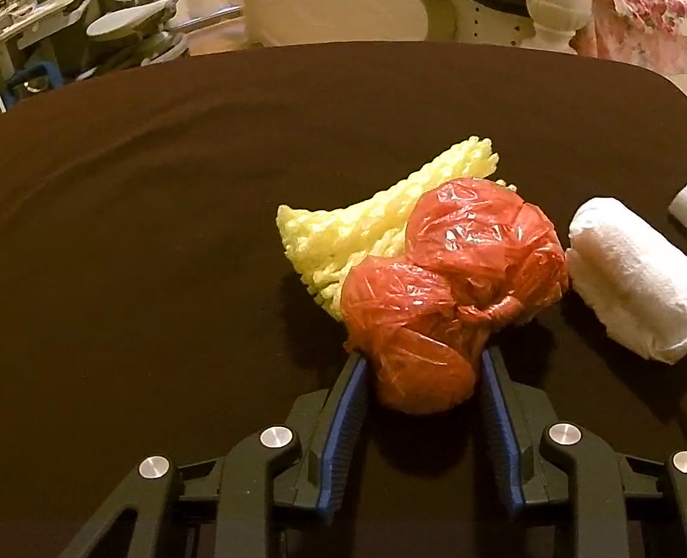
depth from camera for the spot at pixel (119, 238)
18.9 centimeters
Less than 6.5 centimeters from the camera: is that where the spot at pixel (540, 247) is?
Nope
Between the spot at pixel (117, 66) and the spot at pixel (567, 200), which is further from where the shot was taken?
The spot at pixel (117, 66)
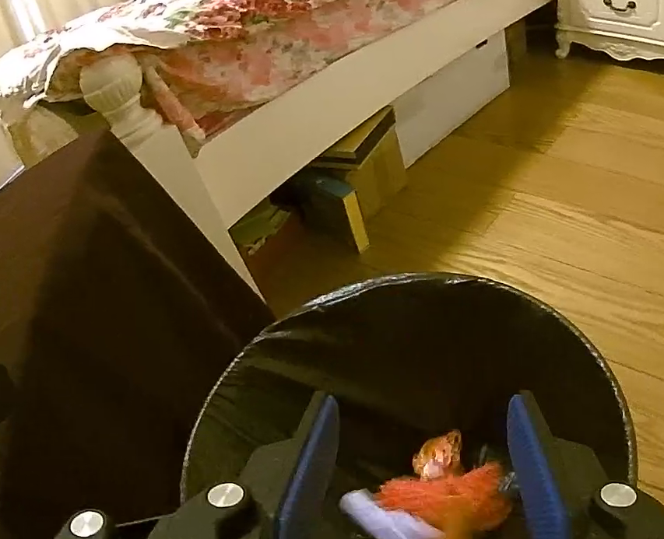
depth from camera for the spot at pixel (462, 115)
134.6 centimeters
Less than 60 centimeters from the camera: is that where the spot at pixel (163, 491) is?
Yep
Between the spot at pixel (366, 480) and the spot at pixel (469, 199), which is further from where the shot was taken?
The spot at pixel (469, 199)
